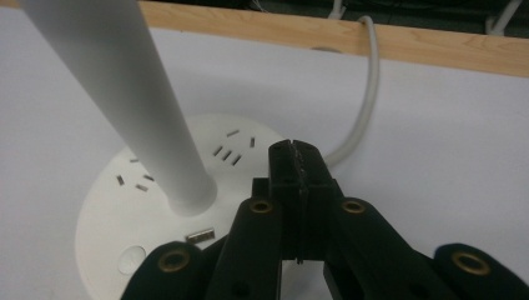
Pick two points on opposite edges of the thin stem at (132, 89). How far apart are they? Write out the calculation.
Actual size: about 2.3 cm
Edge pixels: (102, 113), (163, 67)
Size in pixels = sqrt((163 - 102)^2 + (113 - 67)^2) = 76 px
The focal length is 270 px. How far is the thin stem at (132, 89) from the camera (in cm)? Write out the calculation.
Depth = focal length * actual size / size in pixels = 270 * 2.3 / 76 = 8.2 cm
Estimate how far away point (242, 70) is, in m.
0.245
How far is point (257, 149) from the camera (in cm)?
15.0
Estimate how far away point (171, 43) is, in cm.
28.3
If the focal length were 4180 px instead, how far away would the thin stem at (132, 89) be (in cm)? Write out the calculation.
Depth = focal length * actual size / size in pixels = 4180 * 2.3 / 76 = 126.5 cm
